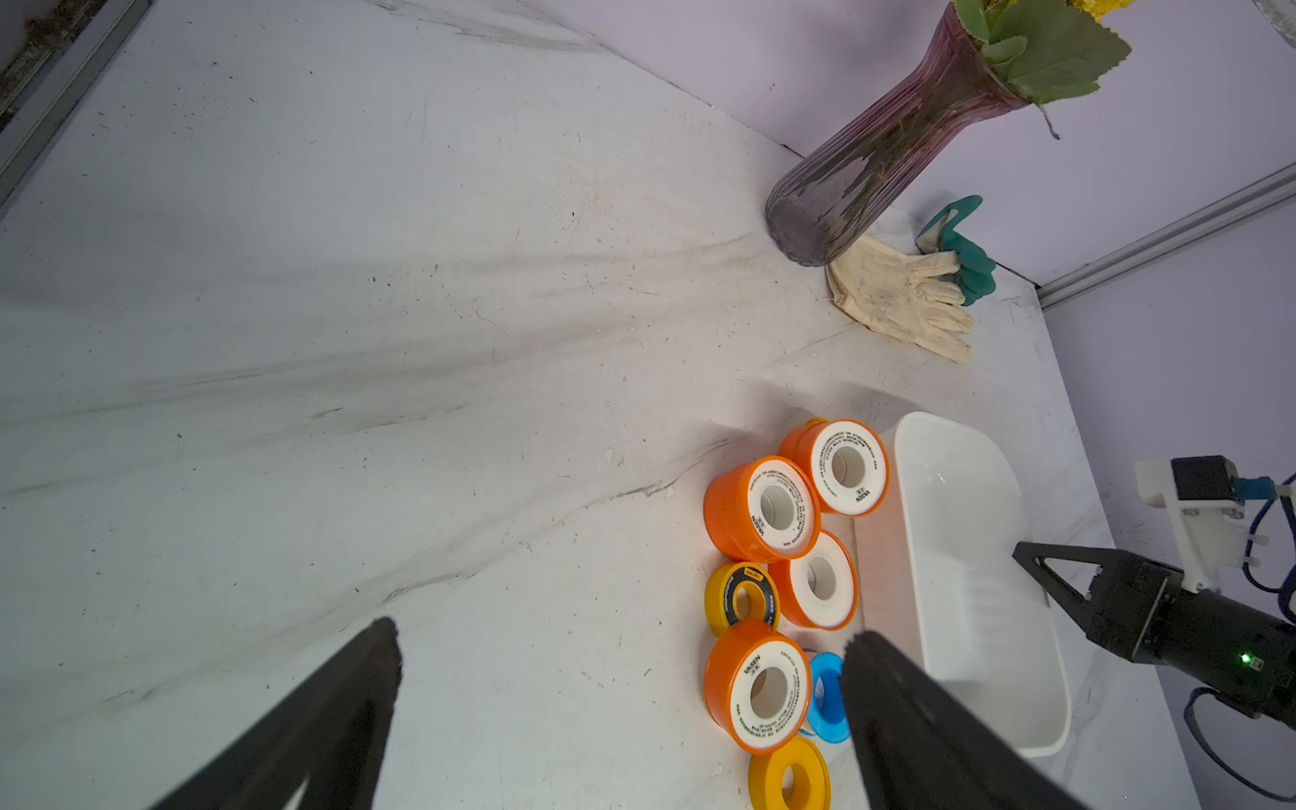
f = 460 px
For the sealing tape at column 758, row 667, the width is 8 cm.
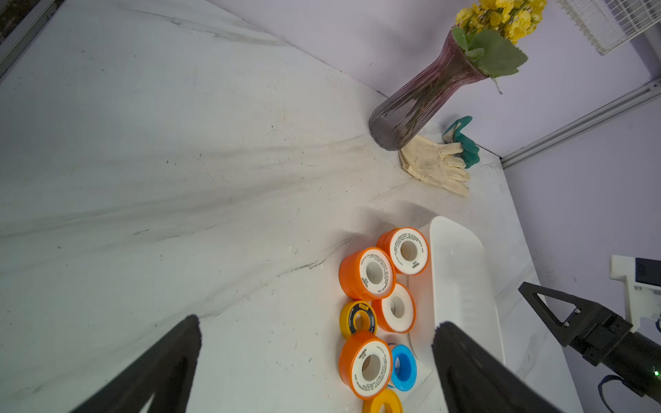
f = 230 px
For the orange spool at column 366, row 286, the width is 9 cm.
